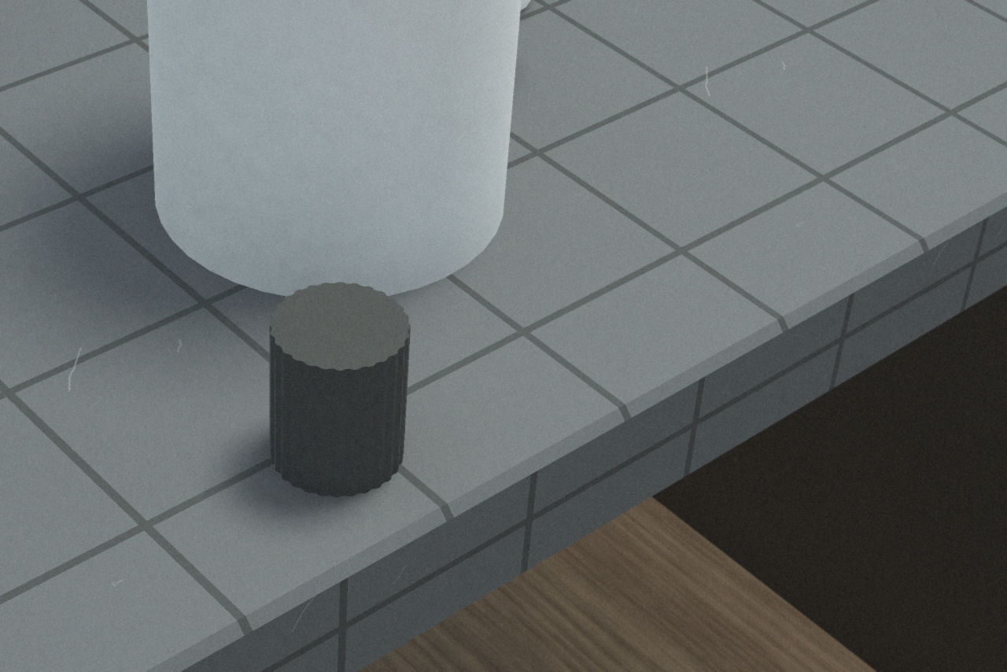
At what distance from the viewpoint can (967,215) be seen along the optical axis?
46.7cm

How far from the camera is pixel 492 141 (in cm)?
42.8

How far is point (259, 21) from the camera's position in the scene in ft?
1.281

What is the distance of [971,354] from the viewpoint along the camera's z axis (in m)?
1.140

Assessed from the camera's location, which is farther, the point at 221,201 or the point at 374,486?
the point at 221,201

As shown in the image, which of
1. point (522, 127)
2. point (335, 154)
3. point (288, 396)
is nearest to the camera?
point (288, 396)

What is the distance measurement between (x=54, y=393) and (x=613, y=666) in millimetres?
922

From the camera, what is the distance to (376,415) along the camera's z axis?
0.376 m

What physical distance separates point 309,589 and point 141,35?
0.181 meters

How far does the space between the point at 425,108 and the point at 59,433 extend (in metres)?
0.091

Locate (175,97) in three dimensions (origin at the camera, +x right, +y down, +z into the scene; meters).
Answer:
(-0.063, -0.046, 0.416)

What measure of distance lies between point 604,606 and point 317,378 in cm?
97.9

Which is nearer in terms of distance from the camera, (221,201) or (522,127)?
(221,201)

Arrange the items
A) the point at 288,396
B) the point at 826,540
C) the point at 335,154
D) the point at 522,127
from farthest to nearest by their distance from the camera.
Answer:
the point at 826,540
the point at 522,127
the point at 335,154
the point at 288,396

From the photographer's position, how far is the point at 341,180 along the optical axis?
1.346 feet

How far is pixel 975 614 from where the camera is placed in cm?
121.6

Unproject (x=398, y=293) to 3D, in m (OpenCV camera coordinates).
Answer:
(-0.021, -0.009, 0.432)

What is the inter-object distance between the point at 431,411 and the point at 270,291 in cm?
4.7

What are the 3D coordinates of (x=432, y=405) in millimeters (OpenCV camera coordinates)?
(-13, 13, 406)

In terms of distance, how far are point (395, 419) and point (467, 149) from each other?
0.065 meters

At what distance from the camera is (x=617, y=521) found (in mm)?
1389

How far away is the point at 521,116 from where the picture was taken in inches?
19.08
